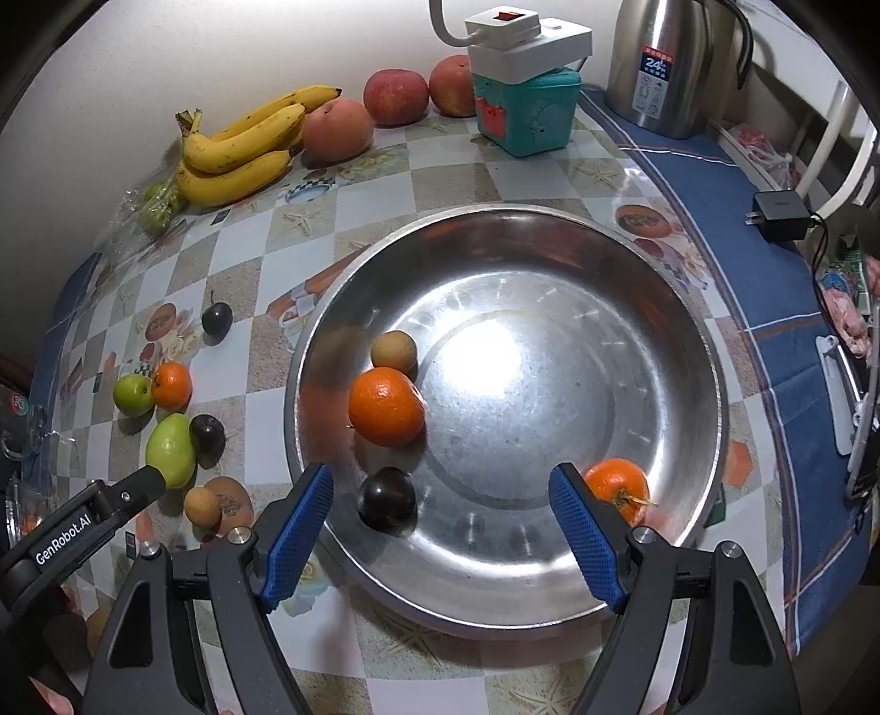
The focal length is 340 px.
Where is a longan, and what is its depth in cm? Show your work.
Position in the image: (394, 352)
Opposite edges: (371, 344), (416, 356)
Apparent size = sqrt((416 - 371)^2 + (356 - 344)^2) = 47 px
Real size ≈ 2.6 cm
Depth = focal length * real size / apparent size = 340 * 2.6 / 47 = 18.8 cm
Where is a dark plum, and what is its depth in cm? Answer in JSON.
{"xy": [386, 499], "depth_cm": 15.0}
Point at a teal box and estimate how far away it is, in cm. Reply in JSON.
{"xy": [531, 112], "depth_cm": 20.6}
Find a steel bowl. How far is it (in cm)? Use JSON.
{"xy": [687, 307], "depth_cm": 15.1}
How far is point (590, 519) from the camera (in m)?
0.073
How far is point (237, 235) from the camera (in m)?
0.263
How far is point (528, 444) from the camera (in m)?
0.173
